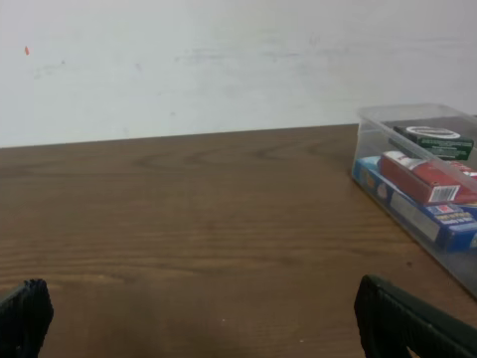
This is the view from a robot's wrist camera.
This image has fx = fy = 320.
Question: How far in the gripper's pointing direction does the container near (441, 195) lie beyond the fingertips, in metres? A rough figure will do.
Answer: approx. 0.23 m

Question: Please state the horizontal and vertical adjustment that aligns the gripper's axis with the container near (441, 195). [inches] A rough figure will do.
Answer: right: 10 in; down: 4 in

